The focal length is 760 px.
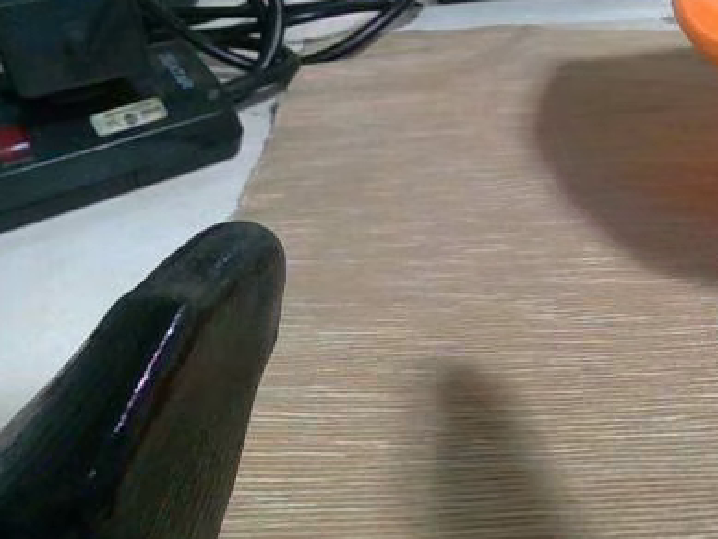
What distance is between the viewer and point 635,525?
137 mm

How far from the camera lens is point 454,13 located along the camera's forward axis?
1.321 ft

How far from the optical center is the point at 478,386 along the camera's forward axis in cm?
17.0

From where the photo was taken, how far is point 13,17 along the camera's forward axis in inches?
8.79

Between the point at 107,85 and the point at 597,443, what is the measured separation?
20.8cm

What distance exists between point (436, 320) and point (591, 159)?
9.6 cm

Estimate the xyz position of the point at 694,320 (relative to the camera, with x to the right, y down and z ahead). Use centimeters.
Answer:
(8.3, 1.3, 17.7)

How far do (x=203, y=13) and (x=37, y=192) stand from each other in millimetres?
157

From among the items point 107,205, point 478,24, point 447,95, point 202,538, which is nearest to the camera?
point 202,538

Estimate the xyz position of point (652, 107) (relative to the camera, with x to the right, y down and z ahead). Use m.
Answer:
(0.114, -0.062, 0.273)

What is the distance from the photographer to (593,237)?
21.1 centimetres

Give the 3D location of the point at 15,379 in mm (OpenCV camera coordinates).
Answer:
(-85, 27, 198)

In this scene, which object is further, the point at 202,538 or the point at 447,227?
the point at 447,227

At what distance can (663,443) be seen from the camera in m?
0.150

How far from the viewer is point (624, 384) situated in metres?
0.164

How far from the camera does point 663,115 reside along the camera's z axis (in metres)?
0.266

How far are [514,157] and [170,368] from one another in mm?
203

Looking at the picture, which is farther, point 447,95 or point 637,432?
point 447,95

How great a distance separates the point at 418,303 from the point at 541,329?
1.31 inches

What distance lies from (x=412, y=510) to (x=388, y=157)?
14.6 cm

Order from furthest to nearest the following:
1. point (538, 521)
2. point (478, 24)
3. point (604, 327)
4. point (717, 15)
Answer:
point (478, 24), point (717, 15), point (604, 327), point (538, 521)

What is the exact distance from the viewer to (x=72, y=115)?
265 mm

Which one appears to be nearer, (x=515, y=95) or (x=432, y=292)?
(x=432, y=292)
